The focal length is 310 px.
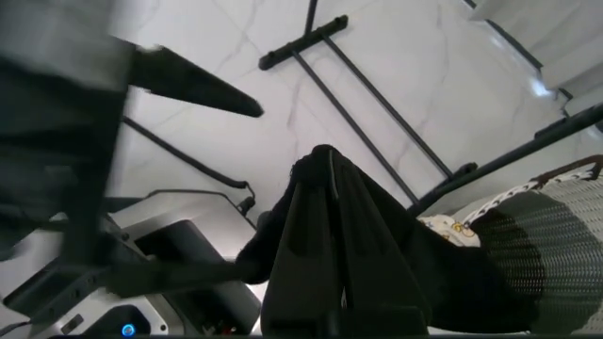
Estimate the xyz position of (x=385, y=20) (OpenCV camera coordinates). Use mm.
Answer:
(357, -609, 1238)

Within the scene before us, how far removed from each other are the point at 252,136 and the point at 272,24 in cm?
46.7

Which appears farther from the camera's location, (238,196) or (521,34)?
(521,34)

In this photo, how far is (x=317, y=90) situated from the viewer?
1095 mm

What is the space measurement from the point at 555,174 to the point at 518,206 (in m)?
0.295

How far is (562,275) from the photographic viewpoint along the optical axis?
0.803 m

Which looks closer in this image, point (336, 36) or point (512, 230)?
point (512, 230)

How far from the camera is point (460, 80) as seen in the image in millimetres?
1196

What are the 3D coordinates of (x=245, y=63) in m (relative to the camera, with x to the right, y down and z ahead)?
(-0.190, -0.378, 1.090)

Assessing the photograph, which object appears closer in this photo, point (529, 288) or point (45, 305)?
point (45, 305)

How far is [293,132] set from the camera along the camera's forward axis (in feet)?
3.395

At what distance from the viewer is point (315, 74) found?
1105 mm

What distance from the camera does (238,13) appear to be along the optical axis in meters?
1.152

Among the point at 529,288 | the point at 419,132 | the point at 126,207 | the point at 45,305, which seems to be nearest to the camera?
the point at 45,305

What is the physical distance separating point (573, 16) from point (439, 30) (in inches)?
17.64

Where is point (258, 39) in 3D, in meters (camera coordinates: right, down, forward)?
(-0.148, -0.483, 1.129)

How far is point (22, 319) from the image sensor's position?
411mm

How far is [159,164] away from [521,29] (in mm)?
1485

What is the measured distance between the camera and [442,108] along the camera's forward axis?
3.763ft

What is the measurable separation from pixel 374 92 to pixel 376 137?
0.559 ft

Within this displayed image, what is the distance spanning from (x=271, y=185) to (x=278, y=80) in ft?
1.261

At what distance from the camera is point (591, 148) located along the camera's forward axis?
1183mm

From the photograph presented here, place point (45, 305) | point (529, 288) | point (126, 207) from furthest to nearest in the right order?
point (529, 288), point (126, 207), point (45, 305)
